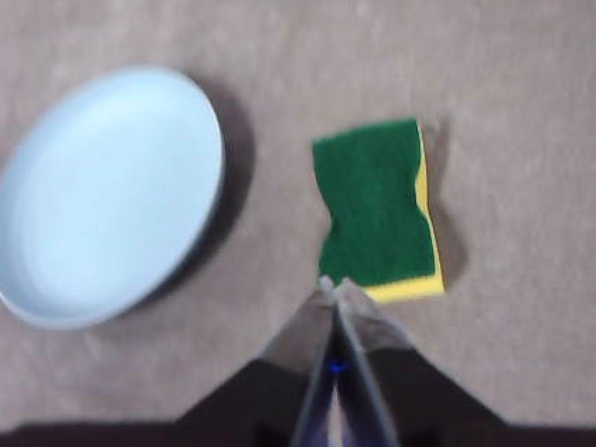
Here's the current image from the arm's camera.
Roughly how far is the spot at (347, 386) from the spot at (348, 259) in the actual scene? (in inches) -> 9.5 inches
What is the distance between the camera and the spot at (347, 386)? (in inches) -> 4.4 inches
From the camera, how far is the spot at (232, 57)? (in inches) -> 19.5 inches
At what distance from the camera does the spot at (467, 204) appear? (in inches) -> 14.5 inches
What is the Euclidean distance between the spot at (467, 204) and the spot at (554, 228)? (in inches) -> 2.0 inches
